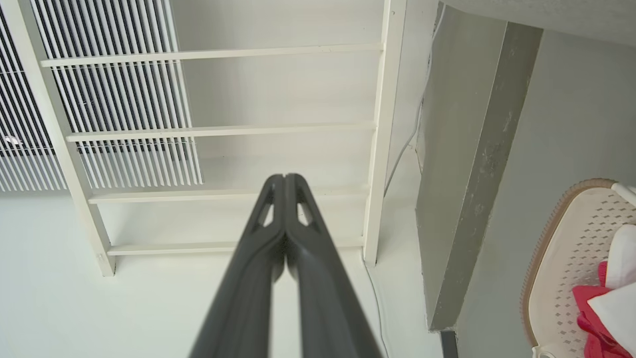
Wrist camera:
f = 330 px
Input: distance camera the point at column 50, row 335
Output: Depth: 94.7 cm.
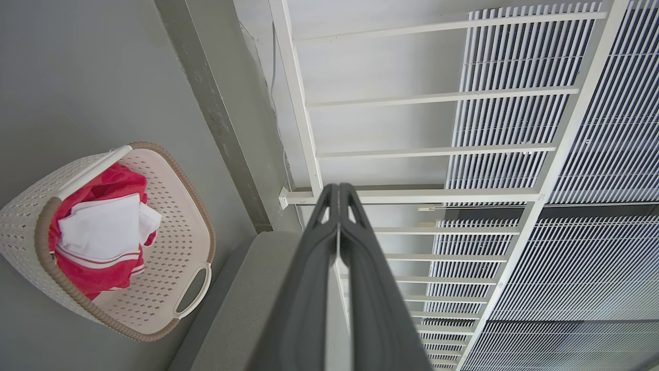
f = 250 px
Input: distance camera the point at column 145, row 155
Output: Depth: 40.2 cm.
